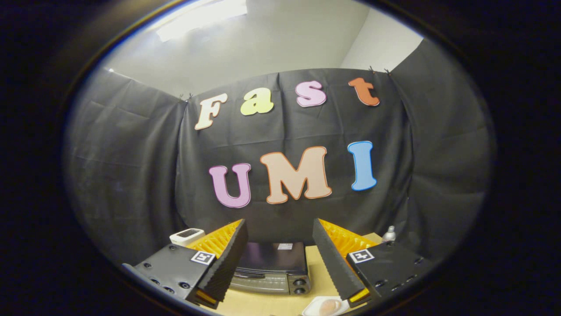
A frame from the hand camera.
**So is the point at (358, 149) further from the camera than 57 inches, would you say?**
No

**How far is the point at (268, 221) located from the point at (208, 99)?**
44.9 inches

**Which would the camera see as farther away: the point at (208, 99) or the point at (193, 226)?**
The point at (208, 99)

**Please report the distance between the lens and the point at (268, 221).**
29.7 inches

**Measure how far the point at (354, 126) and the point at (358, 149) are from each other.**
6.6 inches

